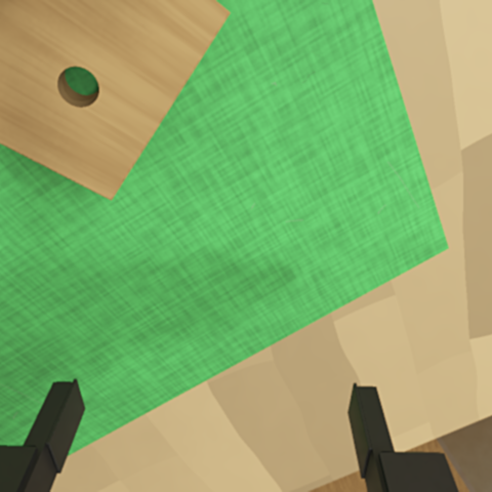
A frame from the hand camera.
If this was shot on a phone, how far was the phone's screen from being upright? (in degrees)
57°
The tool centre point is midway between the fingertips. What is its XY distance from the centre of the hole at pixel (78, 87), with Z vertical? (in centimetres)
8 centimeters
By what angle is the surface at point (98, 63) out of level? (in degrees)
0°
